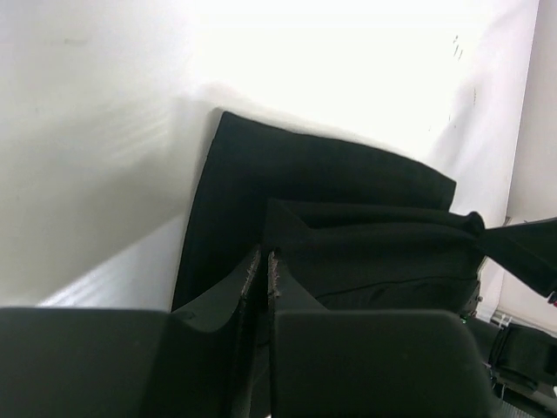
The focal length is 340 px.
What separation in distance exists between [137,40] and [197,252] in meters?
0.097

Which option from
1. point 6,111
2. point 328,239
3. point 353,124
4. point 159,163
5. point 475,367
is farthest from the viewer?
point 353,124

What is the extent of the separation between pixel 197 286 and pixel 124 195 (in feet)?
0.199

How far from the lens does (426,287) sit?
300 mm

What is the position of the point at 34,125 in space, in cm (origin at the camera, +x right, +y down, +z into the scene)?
(-8.3, -2.9, 11.4)

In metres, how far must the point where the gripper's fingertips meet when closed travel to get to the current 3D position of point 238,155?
0.054

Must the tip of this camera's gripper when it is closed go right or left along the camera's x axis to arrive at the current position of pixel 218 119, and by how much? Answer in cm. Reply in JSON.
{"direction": "left", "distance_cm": 2.3}

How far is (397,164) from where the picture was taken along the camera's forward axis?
0.278 m

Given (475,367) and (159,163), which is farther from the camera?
(159,163)

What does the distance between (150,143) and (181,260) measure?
59 millimetres

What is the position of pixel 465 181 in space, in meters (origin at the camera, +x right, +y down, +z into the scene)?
(0.248, -0.041, 0.450)

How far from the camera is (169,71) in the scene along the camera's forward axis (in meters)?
0.142

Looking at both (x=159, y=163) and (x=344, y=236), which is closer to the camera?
(x=159, y=163)

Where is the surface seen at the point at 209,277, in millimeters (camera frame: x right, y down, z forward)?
(-36, 34, 178)

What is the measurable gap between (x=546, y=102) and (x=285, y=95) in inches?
23.40

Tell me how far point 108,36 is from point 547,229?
1.128ft

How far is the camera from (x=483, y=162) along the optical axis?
48.7 cm

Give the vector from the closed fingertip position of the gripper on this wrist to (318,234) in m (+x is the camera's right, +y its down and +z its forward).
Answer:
(0.029, -0.004, 0.048)

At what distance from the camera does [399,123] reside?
290 millimetres

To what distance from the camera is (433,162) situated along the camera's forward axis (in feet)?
1.184

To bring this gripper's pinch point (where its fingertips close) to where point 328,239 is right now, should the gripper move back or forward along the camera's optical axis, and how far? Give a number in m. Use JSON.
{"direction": "forward", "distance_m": 0.053}

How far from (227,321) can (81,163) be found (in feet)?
0.314

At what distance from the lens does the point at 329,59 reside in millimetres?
210

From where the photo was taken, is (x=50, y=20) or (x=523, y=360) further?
(x=523, y=360)

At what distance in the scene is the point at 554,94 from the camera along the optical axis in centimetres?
55.5

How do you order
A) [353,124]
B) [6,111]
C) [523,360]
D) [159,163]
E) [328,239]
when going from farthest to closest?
1. [523,360]
2. [353,124]
3. [328,239]
4. [159,163]
5. [6,111]

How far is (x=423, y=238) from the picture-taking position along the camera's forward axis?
0.272 metres
